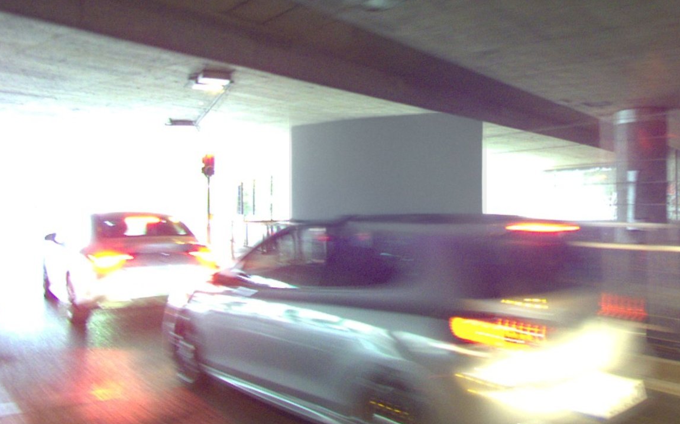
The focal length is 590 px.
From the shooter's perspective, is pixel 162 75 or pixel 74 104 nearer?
pixel 162 75

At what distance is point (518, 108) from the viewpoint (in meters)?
25.1

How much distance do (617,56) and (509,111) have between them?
1302 cm

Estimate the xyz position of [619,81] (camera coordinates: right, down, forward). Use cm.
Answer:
(702, -319, 1396)

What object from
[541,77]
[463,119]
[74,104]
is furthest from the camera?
[463,119]

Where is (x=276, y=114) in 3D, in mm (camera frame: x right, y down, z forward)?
(-2166, -3343, 21126)

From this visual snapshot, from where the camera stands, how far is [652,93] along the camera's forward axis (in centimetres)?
1549

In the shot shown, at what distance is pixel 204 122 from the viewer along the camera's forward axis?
22.8m

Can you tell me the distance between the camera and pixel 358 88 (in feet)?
55.0

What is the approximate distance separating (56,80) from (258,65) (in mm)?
5113

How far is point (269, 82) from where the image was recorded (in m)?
15.6

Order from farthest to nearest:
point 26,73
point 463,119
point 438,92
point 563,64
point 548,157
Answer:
1. point 548,157
2. point 463,119
3. point 438,92
4. point 26,73
5. point 563,64

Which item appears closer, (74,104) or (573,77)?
(573,77)

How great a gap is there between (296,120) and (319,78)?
7.05 metres

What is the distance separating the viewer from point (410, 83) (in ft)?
61.6

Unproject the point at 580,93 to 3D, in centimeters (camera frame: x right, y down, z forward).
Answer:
(665, -318, 1551)

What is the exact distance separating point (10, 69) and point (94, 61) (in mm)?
2316

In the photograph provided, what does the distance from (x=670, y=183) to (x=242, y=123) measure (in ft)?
50.6

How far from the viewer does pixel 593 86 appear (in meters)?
14.6

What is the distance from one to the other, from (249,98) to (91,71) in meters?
4.73

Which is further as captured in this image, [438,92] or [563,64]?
[438,92]

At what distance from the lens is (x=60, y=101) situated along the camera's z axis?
59.9ft

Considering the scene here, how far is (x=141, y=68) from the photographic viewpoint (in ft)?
46.3
